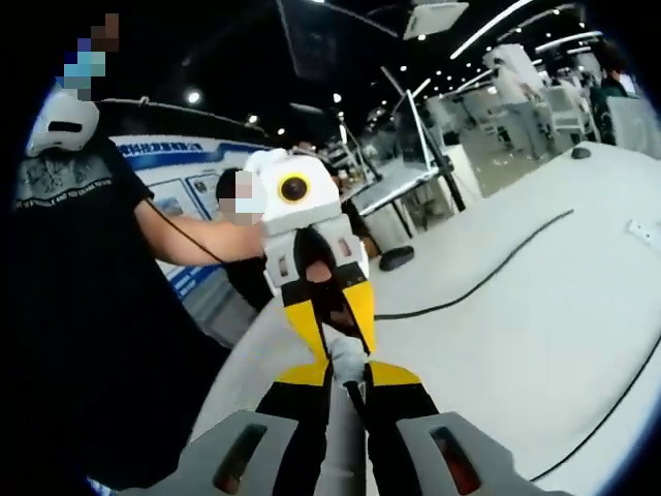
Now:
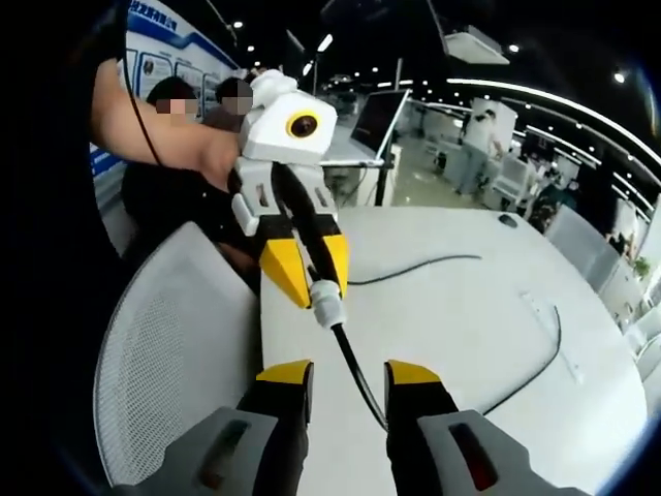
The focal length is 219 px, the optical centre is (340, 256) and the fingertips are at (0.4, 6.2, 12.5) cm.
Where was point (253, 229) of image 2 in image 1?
[280, 300]
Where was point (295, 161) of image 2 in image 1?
[312, 221]
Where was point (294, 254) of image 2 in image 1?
[310, 316]
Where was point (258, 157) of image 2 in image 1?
[278, 231]
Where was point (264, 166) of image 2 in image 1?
[287, 237]
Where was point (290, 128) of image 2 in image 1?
[284, 197]
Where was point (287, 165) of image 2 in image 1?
[310, 227]
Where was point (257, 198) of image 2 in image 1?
[279, 270]
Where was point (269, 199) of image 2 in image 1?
[289, 268]
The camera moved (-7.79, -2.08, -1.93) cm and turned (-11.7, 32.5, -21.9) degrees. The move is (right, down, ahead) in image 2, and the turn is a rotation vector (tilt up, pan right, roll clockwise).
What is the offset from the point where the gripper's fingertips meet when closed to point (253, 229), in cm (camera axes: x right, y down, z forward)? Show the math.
In image 1: (280, 300)
Lens distortion: small
Corrected for the turn = (280, 300) rotated by (11.7, -32.5, 21.9) degrees = (93, 196)
Shift in x = 93 - 253 = -160 px
Pixels from centre = 93 - 340 = -247 px
Depth = (focal length · move right - pixels from centre · move ahead) / shift = (219 · (-7.79) - (-247) · (-1.93)) / (-160) = (-1706.01 - 476.71) / (-160) = -2182.72 / (-160) = 13.6 cm
Right of the camera ≈ -5.8 cm
Down from the camera ≈ -1.8 cm
From the fingertips = (right, down, depth) - fingertips = (-5.8, -1.8, 13.6) - (0.4, 6.2, 12.5) = (-6.2, -8.0, 1.1) cm
Between the fingers? no
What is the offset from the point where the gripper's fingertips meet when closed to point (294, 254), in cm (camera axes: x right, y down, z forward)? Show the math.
In image 1: (310, 316)
Lens distortion: small
Corrected for the turn = (310, 316) rotated by (11.7, -32.5, 21.9) degrees = (141, 233)
Shift in x = 141 - 294 = -153 px
Pixels from centre = 141 - 340 = -199 px
Depth = (focal length · move right - pixels from centre · move ahead) / shift = (219 · (-7.79) - (-199) · (-1.93)) / (-153) = (-1706.01 - 384.07) / (-153) = -2090.08 / (-153) = 13.7 cm
Right of the camera = (x - centre x) · depth / focal length = (294 - 340) · 13.7 / 219 = -2.9 cm
Down from the camera = (y - centre y) · depth / focal length = (254 - 256) · 13.7 / 219 = -0.1 cm
From the fingertips = (right, down, depth) - fingertips = (-2.9, -0.1, 13.7) - (0.4, 6.2, 12.5) = (-3.3, -6.3, 1.2) cm
Between the fingers? no
